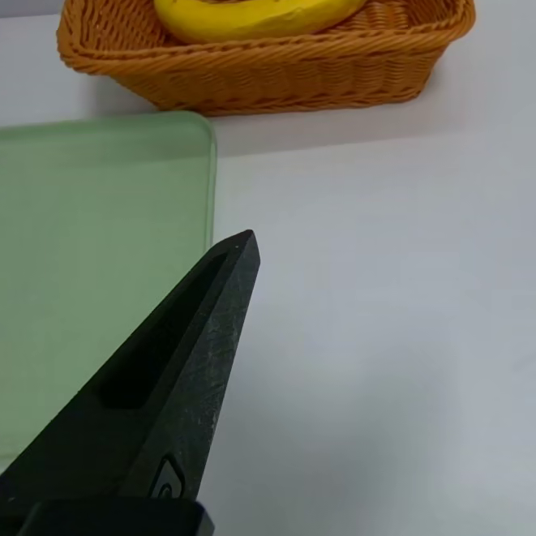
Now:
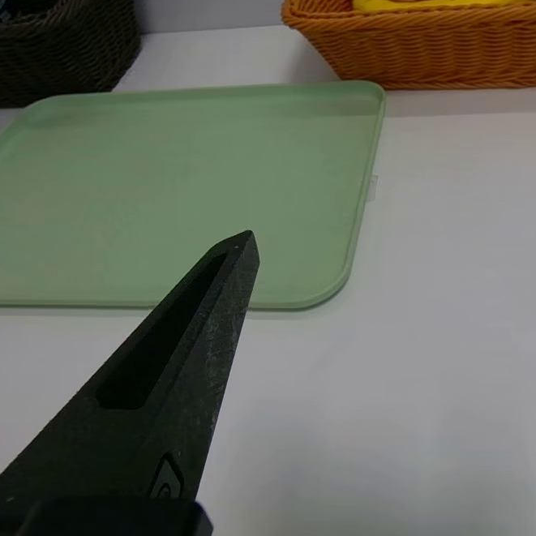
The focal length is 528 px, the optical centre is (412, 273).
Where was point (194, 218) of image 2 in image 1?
[1, 329]
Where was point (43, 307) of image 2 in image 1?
out of view
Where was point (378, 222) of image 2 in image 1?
hidden
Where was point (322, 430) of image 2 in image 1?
out of view
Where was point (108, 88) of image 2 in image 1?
out of view
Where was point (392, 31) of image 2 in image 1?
[209, 69]
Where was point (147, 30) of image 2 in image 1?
out of view
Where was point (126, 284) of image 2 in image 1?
out of view
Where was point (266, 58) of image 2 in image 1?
[55, 71]
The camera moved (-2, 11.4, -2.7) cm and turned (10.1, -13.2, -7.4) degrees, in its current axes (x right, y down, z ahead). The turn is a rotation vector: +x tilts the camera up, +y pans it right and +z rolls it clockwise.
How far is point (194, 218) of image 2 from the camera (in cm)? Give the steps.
Match in image 1: (1, 329)
Lens distortion: too large to triangulate
Depth ≈ 41.2 cm
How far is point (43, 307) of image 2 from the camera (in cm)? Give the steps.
Match in image 1: out of view, so can't triangulate
Depth ≈ 37.0 cm
